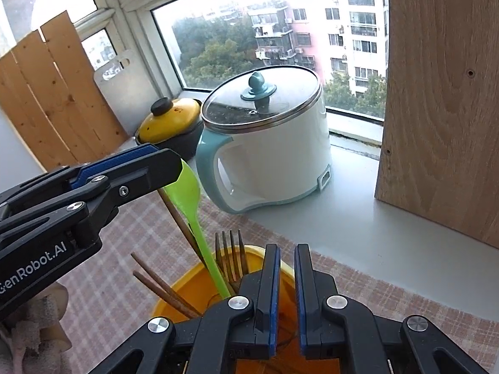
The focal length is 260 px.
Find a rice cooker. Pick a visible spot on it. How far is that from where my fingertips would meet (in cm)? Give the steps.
Where the fingertips would meet: pixel (289, 256), depth ≈ 12.9 cm
Rice cooker: pixel (262, 150), depth ≈ 30.9 cm
Forward = object depth - fingertip depth = 30.9 - 12.9 = 18.0 cm
Right of the fingertips ≈ -3.0 cm
Down from the fingertips ≈ -7.7 cm
Distance = √(forward² + right² + down²) = √(18.0² + (-3.0)² + (-7.7)²) = 19.8 cm
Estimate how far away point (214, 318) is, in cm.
7.0
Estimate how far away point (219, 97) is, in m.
0.35
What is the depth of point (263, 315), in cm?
7.5
